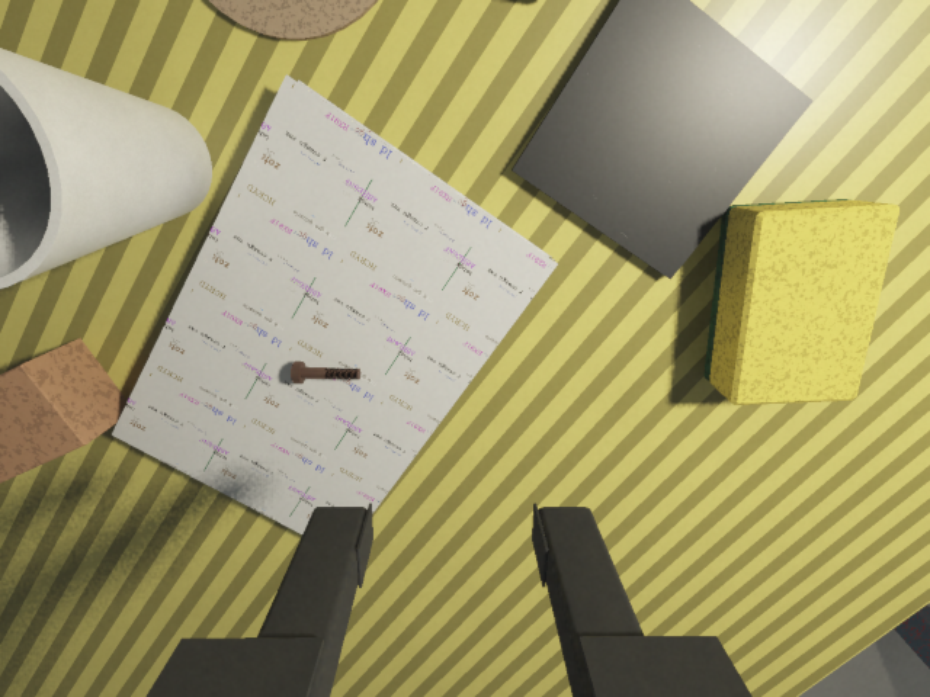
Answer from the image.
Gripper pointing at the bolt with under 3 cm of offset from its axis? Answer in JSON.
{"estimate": false}

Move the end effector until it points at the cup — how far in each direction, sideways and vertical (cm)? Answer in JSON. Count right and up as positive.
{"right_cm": -10.9, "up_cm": 8.5}

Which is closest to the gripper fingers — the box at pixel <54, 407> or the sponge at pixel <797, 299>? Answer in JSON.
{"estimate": "sponge"}

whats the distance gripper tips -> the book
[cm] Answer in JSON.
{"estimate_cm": 15.4}

